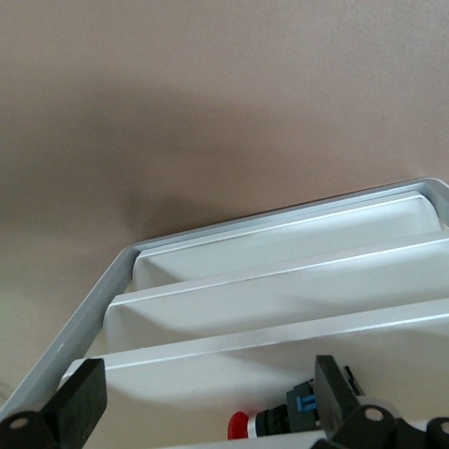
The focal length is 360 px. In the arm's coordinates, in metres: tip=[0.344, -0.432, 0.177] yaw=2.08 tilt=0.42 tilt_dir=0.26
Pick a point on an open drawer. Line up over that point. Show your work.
Open drawer: pixel (213, 398)
Where the gripper would land: (244, 201)
Gap right in the image ≈ -0.004 m
Gap up in the image ≈ -0.050 m
Image right, in the arm's axes = (cos(yaw), sin(yaw)) = (cos(2.08), sin(2.08)) = (-0.487, 0.873)
Image up, in the arm's axes = (-sin(yaw), cos(yaw)) = (-0.873, -0.487)
Move = gap right · image right + gap up · image up = -0.004 · (-0.487, 0.873) + (-0.050) · (-0.873, -0.487) = (0.046, 0.021) m
Target = tip + move = (0.344, -0.432) + (0.046, 0.021) = (0.390, -0.411) m
Distance to move = √(0.046² + 0.021²) = 0.051 m
Lined up before moving (within 0.02 m)? 0.051 ≥ 0.02, so no
